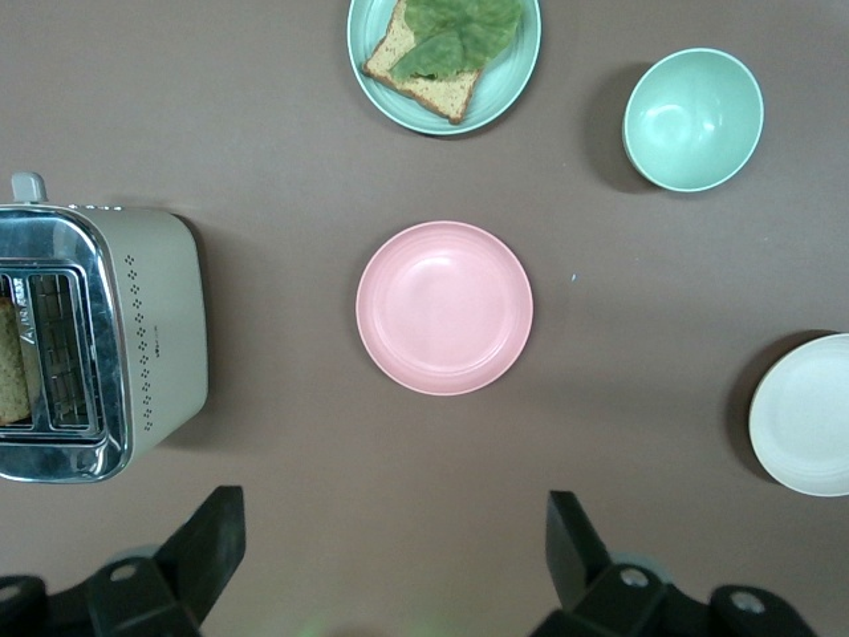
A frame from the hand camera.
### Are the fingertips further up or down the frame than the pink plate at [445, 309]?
down

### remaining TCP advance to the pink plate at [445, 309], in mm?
441 mm

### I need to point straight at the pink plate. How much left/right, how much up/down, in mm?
29 mm right and 40 mm up

